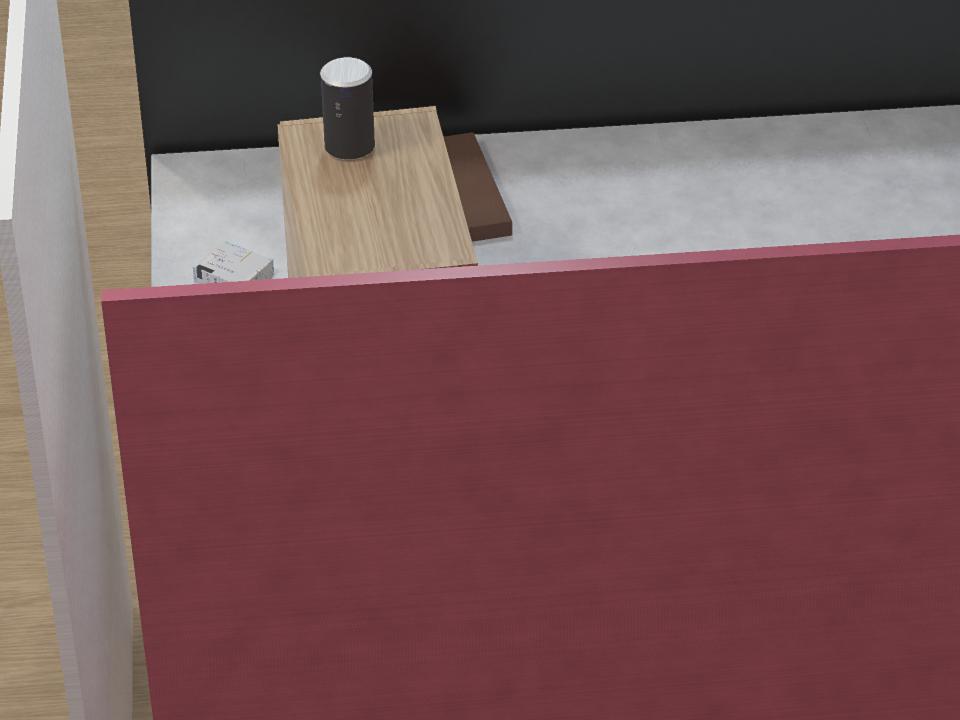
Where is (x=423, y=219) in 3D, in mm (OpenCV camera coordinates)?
(-72, -178, 3430)

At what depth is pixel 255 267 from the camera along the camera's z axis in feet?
12.430

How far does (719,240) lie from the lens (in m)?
3.873

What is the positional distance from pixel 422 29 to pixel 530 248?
37.8cm

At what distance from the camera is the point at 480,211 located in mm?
3888

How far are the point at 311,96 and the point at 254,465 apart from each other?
106.3 cm

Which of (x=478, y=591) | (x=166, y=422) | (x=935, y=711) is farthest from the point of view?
(x=935, y=711)

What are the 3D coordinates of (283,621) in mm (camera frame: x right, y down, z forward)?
(-237, 315, 3260)

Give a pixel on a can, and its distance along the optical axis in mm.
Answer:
(347, 109), 3476 mm

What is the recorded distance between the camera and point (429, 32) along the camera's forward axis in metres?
3.979

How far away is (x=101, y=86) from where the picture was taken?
5899 millimetres

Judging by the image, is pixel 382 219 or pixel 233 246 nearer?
pixel 382 219

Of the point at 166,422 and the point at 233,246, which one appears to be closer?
the point at 166,422

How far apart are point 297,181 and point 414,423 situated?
0.538 meters

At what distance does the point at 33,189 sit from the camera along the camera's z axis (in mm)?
3333

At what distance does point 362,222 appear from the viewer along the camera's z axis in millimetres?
3426

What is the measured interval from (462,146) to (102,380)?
723 millimetres

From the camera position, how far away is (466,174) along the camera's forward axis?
396.0 cm
